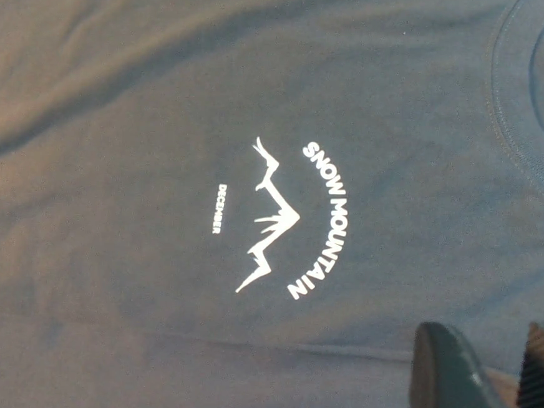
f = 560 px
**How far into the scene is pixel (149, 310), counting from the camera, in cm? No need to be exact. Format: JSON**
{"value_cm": 31}

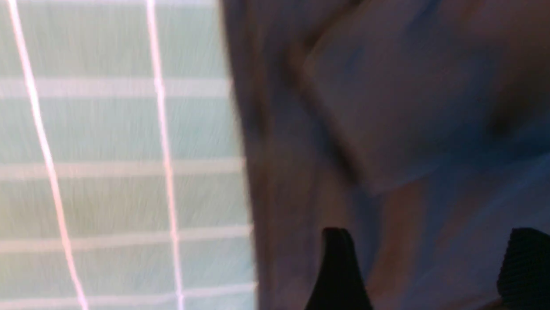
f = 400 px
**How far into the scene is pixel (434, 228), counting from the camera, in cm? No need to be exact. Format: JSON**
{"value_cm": 21}

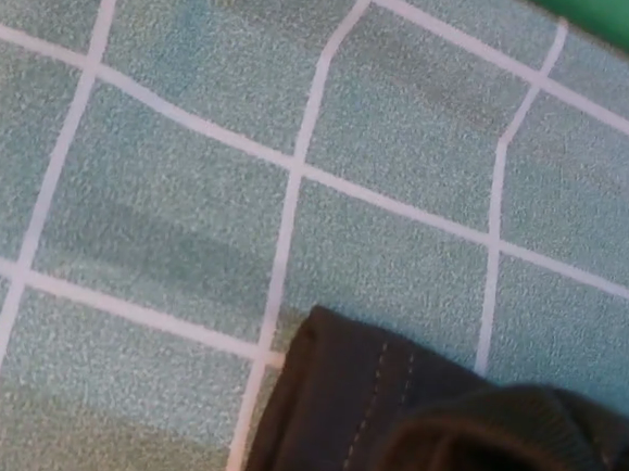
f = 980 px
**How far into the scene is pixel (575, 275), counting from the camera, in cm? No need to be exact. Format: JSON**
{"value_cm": 21}

